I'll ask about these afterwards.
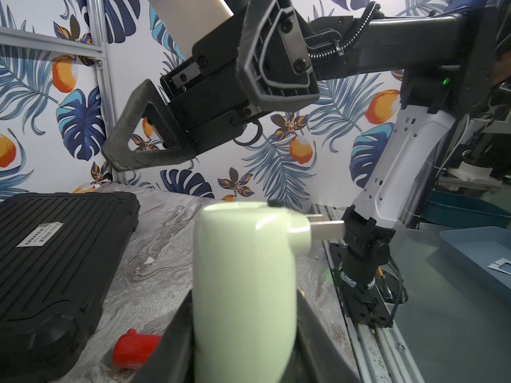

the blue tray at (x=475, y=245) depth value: 24.0 inches
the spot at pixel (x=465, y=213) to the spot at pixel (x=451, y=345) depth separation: 12.4 inches
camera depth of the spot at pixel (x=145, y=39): 24.3 inches
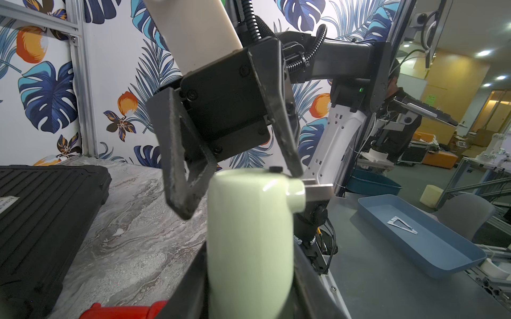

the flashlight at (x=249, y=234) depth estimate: 2.5 inches
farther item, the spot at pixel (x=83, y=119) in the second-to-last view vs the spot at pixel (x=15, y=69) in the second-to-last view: the spot at pixel (x=83, y=119) in the second-to-last view
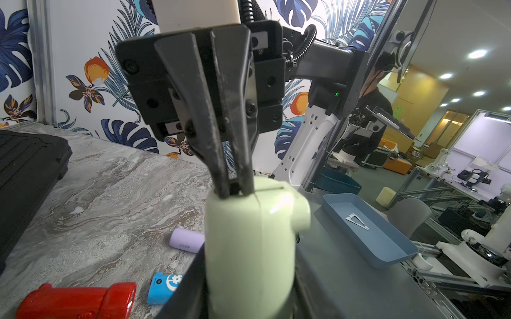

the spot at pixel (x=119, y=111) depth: 26.4 inches
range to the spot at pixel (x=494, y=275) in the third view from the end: 19.2 inches
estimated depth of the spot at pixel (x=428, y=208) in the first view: 28.5 inches
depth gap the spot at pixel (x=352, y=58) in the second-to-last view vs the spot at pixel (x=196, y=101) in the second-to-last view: 7.0 inches
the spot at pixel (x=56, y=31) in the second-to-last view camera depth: 20.7 inches
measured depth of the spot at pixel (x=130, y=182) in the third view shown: 19.3 inches
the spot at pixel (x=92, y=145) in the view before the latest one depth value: 28.3 inches
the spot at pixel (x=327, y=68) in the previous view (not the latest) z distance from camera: 11.1 inches
